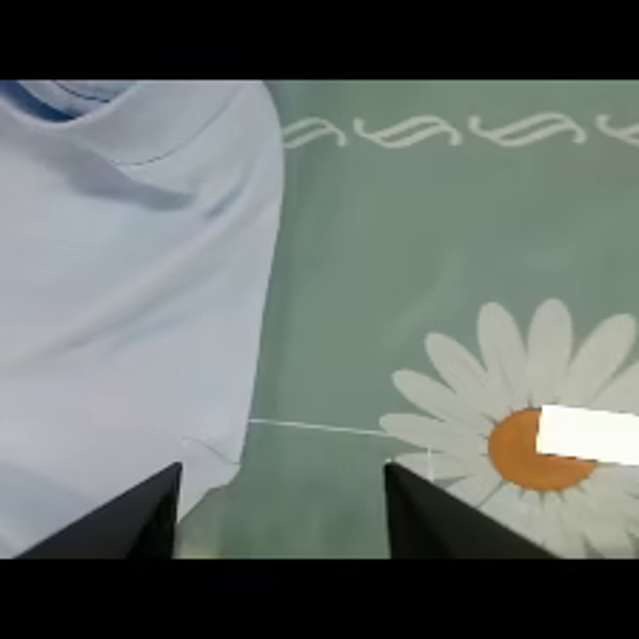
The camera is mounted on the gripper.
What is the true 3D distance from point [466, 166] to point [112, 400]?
~190 mm
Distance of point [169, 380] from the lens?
~296 mm
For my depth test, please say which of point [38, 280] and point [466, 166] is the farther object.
point [38, 280]
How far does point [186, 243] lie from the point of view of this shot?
~260 mm
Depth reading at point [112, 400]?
~311 mm
